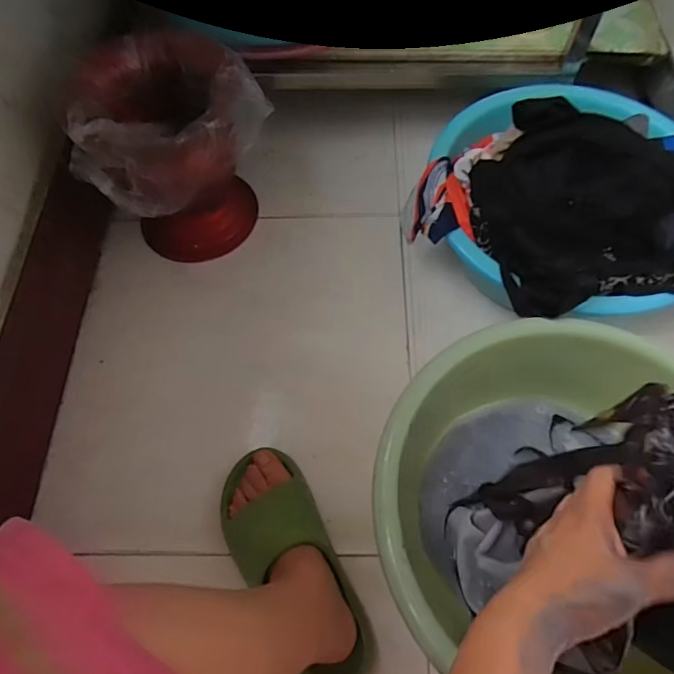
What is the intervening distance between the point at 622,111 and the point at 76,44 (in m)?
0.856

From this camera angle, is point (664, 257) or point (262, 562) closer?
point (262, 562)

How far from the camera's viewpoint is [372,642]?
510 mm

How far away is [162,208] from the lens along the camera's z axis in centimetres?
63.0

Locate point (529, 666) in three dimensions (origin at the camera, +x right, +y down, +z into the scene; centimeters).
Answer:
(10.9, 18.6, 27.3)

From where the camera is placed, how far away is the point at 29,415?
0.594 m

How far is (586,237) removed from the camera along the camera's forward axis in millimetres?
507

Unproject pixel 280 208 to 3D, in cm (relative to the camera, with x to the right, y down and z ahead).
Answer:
(-9.3, -21.1, 79.4)

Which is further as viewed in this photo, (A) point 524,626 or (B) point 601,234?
(B) point 601,234

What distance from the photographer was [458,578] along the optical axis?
535 mm

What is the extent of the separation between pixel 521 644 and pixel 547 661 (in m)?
0.021

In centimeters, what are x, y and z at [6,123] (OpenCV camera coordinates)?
(-41.0, -26.5, 59.9)

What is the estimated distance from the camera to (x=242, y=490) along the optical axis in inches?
22.48

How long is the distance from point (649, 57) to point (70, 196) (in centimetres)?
87.5

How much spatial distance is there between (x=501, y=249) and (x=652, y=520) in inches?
13.61

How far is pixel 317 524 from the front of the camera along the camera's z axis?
561 mm

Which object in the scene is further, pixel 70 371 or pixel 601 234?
pixel 70 371

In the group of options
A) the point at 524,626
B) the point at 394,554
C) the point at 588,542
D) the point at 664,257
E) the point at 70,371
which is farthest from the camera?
the point at 70,371

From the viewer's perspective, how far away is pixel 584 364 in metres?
0.563

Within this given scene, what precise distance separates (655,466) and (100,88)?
0.714m

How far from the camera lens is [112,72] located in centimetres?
64.8

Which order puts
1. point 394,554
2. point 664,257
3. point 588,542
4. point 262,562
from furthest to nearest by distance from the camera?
point 664,257
point 262,562
point 394,554
point 588,542

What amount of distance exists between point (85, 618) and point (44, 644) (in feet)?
0.052
